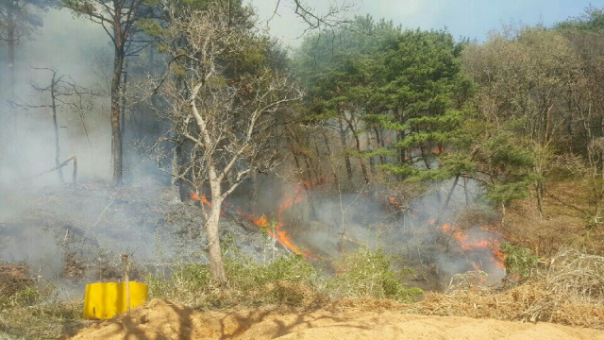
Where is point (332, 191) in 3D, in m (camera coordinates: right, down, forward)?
(1.76, 1.22, 31.34)

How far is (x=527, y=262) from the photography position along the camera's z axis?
9.05 m

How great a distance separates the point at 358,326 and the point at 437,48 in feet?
83.0

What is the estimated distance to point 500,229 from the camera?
25.0 meters

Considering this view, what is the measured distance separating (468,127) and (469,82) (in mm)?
3965

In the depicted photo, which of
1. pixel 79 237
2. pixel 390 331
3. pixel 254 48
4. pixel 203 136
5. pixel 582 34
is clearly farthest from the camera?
pixel 582 34

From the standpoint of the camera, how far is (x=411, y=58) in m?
27.0

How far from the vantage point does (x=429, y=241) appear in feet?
87.4

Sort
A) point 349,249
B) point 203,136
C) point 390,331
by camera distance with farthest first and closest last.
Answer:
1. point 349,249
2. point 203,136
3. point 390,331

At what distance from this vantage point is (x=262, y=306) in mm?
7559

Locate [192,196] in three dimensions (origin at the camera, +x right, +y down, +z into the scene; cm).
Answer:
(-507, 125, 2541)

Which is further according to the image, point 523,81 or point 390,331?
point 523,81

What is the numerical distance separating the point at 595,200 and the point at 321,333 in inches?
960

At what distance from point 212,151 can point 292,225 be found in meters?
19.8

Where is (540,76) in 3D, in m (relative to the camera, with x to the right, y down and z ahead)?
(12.53, -4.89, 28.70)

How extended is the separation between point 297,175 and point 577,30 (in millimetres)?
21568

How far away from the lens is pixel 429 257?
25766 millimetres

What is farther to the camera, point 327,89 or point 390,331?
point 327,89

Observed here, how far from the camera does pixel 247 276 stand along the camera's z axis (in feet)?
32.0

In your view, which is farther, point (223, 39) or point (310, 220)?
point (310, 220)

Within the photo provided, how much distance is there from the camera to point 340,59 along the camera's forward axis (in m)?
29.0

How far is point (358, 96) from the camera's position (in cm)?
2839

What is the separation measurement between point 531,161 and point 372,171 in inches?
333
